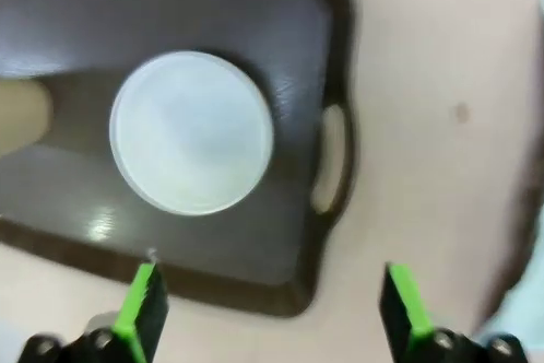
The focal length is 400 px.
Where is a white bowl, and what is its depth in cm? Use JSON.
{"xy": [191, 123], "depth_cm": 29.9}
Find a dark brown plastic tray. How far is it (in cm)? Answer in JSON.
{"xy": [74, 27], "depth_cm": 31.7}
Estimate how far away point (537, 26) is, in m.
0.260
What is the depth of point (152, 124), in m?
0.288
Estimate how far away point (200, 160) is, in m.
0.299
